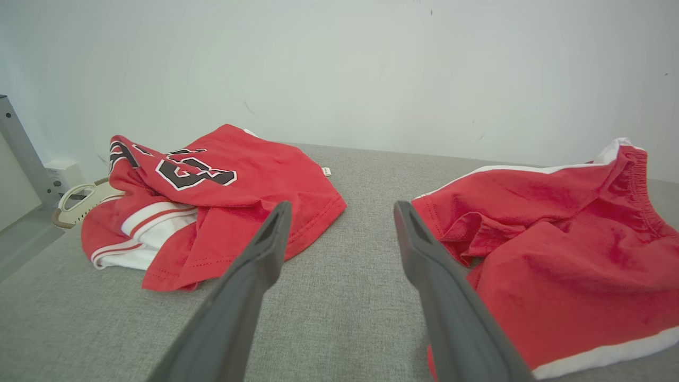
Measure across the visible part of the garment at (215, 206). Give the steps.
Actual size ≈ 24.0 cm
Edge pixels: (84, 219), (339, 194)
Size in pixels = sqrt((339 - 84)^2 + (219 - 194)^2) = 256 px
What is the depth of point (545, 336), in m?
0.15
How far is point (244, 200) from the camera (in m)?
0.23
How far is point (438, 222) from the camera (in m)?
0.22
